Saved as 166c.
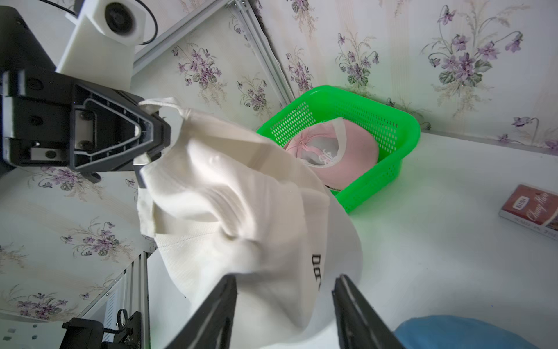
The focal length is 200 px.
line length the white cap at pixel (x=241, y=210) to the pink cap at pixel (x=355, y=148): 39.6 cm
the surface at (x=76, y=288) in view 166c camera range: 60.2 cm
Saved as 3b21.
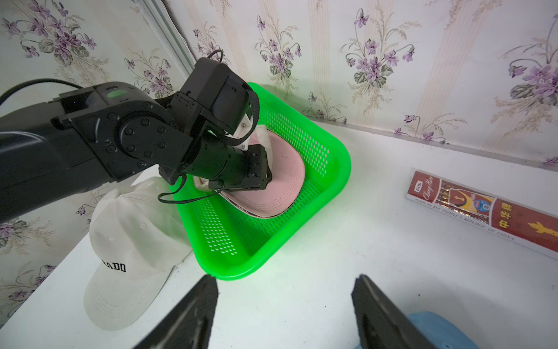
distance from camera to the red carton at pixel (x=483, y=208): 29.0 cm
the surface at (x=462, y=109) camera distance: 34.3 cm
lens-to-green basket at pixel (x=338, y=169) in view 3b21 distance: 30.5 cm
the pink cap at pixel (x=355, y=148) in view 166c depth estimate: 43.8 cm
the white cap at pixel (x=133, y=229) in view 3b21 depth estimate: 31.6 cm
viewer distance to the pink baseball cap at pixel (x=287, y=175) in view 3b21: 38.6 cm
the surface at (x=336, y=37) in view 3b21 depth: 36.7 cm
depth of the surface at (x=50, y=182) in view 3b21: 13.9 cm
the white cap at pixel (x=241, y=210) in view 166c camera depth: 9.6 cm
